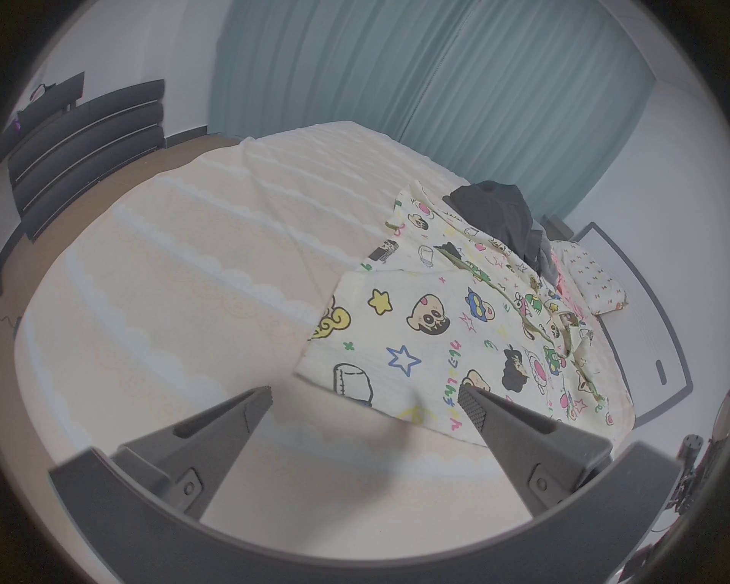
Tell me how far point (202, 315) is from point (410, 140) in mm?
1602

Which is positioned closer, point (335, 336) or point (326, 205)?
point (335, 336)

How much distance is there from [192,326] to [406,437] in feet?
0.507

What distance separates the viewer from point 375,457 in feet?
0.312

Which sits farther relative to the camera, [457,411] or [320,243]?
[320,243]

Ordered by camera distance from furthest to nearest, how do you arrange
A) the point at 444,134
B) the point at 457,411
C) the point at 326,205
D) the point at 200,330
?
the point at 444,134, the point at 326,205, the point at 457,411, the point at 200,330

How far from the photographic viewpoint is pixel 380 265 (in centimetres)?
20.4

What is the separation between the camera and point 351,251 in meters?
0.206

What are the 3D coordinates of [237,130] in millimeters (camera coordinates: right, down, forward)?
(-1104, -1420, 1228)

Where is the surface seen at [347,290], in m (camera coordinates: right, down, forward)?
(-0.014, -0.002, 0.171)

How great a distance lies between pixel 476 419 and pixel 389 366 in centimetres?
7.4

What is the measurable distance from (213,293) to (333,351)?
0.097 m

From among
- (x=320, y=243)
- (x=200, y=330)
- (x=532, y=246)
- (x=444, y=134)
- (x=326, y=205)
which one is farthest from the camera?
(x=444, y=134)

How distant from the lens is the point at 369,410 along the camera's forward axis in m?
0.113

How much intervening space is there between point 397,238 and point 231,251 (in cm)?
18.6

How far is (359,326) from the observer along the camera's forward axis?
0.153m

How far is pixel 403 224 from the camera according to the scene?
0.898 feet

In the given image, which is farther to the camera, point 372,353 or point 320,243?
point 320,243

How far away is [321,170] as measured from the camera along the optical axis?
315 millimetres

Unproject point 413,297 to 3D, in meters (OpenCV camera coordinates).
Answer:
(0.048, 0.004, 0.189)

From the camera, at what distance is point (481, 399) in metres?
0.069

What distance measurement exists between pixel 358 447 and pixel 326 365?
55mm

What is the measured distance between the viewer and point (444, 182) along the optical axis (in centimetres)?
65.4
